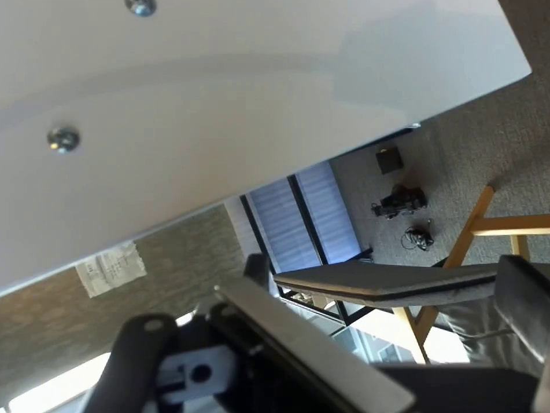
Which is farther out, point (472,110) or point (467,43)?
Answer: point (472,110)
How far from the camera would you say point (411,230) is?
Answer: around 247.2 cm
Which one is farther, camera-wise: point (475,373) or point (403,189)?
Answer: point (403,189)
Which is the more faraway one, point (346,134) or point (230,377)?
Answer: point (346,134)
